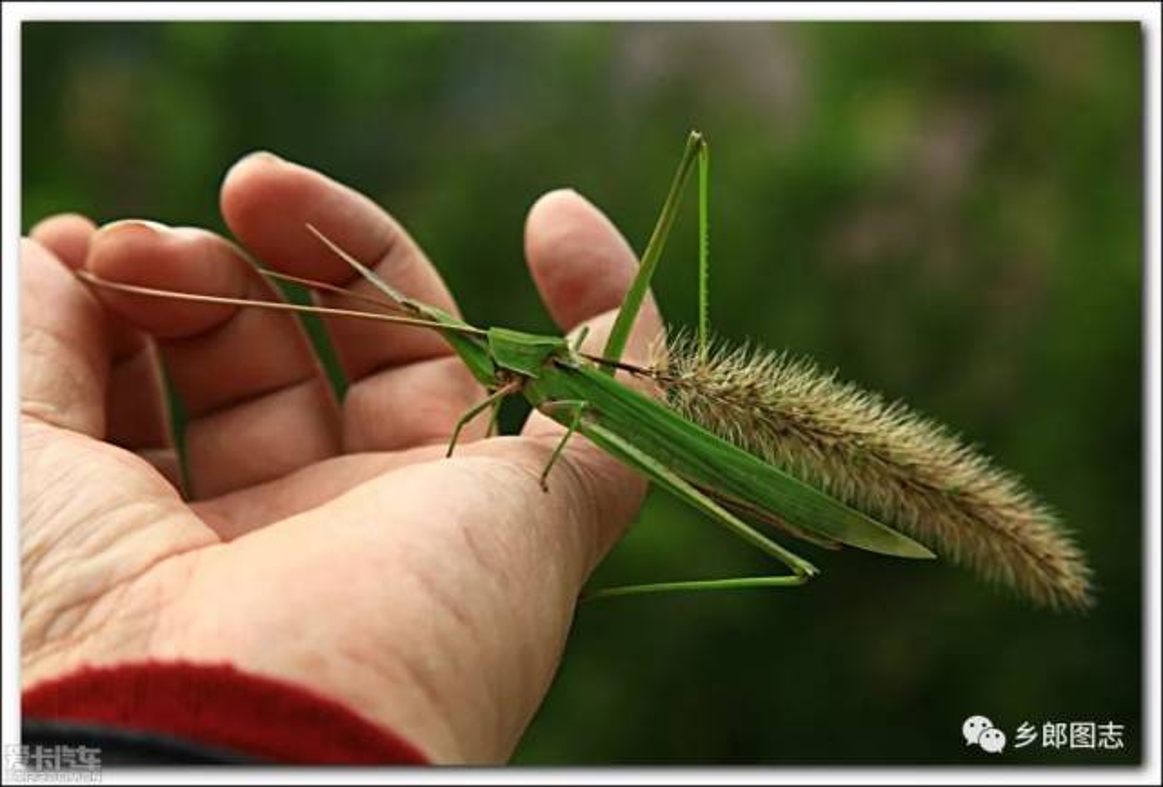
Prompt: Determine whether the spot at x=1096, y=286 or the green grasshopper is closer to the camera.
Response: the green grasshopper

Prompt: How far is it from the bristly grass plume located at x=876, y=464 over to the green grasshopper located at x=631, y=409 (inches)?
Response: 1.3 in

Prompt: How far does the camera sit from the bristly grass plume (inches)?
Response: 7.5 in

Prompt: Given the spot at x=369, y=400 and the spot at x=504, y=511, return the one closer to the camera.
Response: the spot at x=504, y=511

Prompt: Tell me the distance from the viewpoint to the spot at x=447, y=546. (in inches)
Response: 7.1 in

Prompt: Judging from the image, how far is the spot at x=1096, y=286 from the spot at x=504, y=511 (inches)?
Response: 6.2 in

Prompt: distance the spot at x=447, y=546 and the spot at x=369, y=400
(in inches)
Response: 2.3 in

